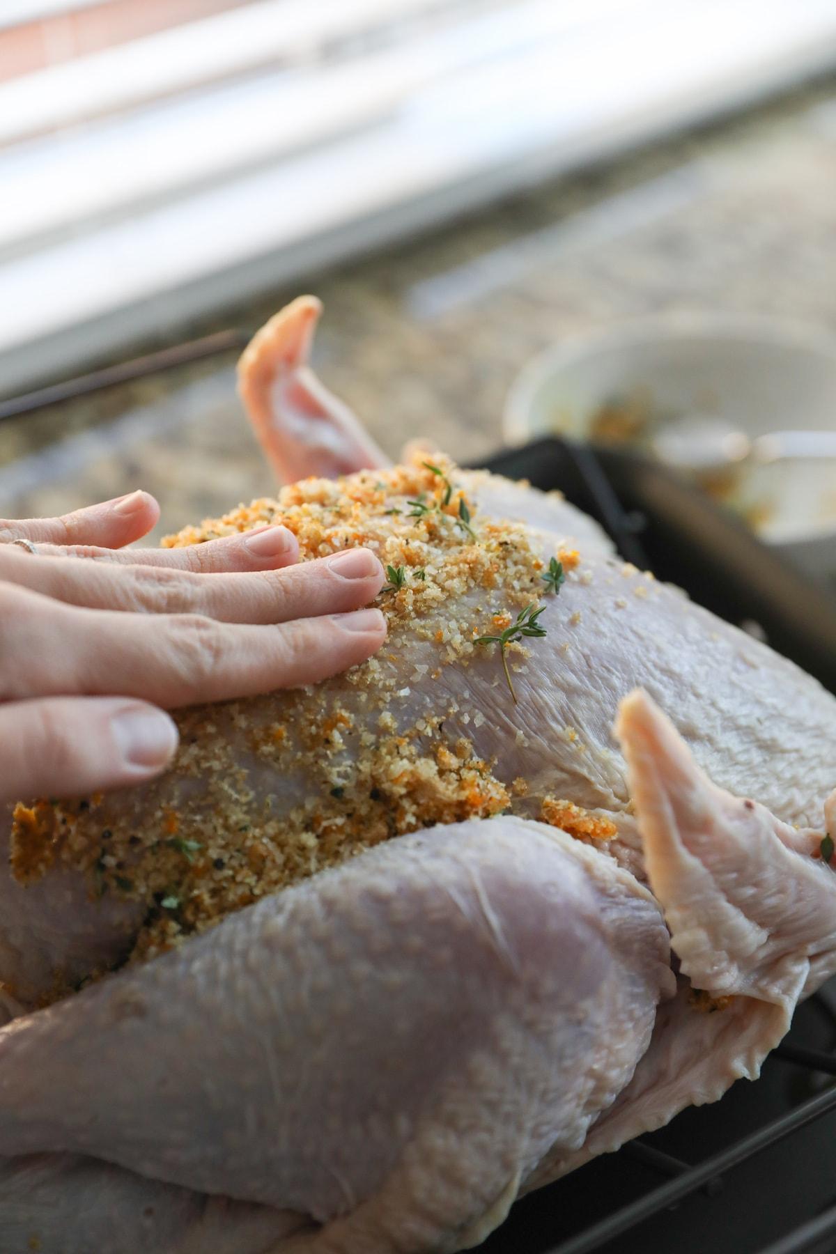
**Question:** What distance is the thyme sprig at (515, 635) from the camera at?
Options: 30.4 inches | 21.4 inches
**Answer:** 21.4 inches

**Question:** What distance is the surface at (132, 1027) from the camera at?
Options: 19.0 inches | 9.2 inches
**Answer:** 19.0 inches

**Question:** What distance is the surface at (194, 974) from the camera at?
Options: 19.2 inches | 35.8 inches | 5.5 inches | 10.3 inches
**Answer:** 19.2 inches

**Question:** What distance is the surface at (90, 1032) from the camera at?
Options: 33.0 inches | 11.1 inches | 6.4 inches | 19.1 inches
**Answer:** 19.1 inches

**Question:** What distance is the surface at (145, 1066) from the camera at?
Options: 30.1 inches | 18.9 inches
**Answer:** 18.9 inches

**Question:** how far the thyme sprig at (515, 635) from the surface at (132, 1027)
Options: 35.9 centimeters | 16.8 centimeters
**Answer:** 16.8 centimeters

